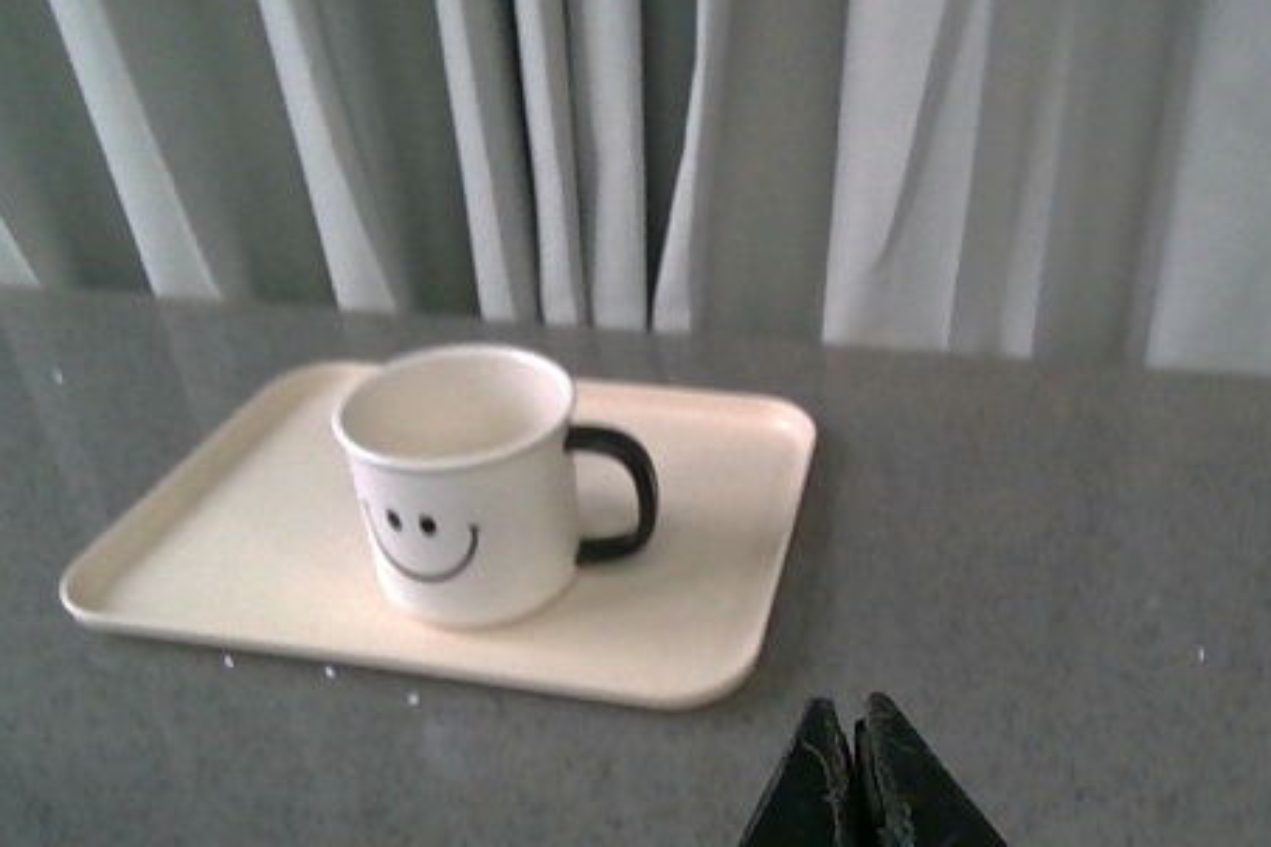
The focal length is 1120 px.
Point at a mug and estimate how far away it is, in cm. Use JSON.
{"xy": [437, 493], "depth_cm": 41.5}
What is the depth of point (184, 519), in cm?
53.4
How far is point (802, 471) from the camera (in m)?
0.556
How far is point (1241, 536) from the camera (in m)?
0.523
